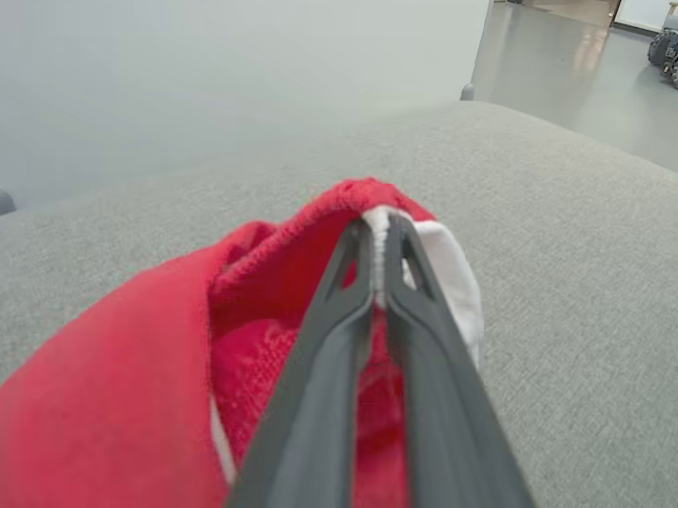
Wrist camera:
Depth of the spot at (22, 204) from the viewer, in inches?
23.5 in
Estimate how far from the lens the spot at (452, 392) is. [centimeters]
6.6 cm
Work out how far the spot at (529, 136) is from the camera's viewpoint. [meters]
0.508 m
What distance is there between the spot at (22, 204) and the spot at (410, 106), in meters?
0.719 m
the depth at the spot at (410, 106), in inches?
38.0 in
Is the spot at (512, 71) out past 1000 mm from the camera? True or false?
true
